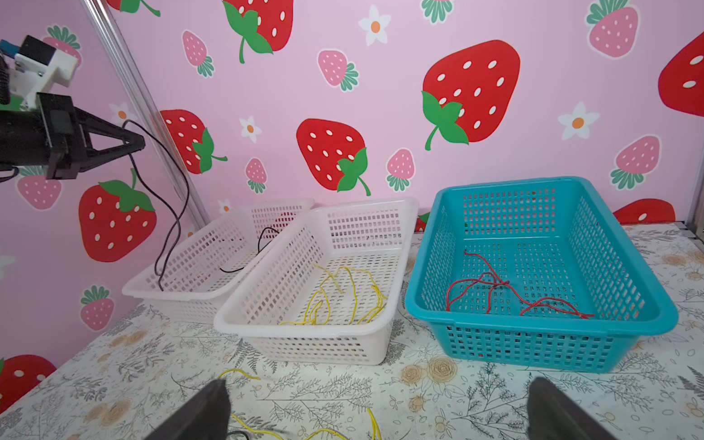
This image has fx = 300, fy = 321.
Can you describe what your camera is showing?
Plastic baskets holding cables sorted by color sit on a patterned surface in front of a pink strawberry-print backdrop, while a black gripper on the left holds a black cable.
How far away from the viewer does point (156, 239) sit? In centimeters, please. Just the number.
88
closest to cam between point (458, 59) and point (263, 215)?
point (458, 59)
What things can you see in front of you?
Baskets, colored cables, a robot gripper, a patterned tabletop, a strawberry-print backdrop
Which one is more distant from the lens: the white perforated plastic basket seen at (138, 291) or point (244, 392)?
white perforated plastic basket seen at (138, 291)
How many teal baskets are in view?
One
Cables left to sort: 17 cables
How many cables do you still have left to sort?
17 cables
